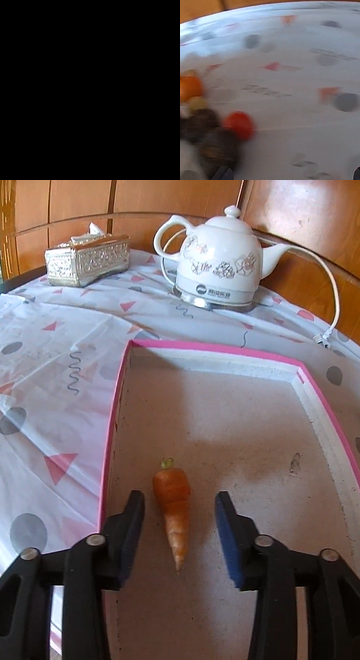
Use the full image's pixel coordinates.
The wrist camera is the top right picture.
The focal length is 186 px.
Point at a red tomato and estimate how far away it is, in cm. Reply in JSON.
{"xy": [239, 124], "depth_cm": 17.0}
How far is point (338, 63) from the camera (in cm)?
24.6
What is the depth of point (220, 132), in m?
0.156
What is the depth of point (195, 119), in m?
0.177
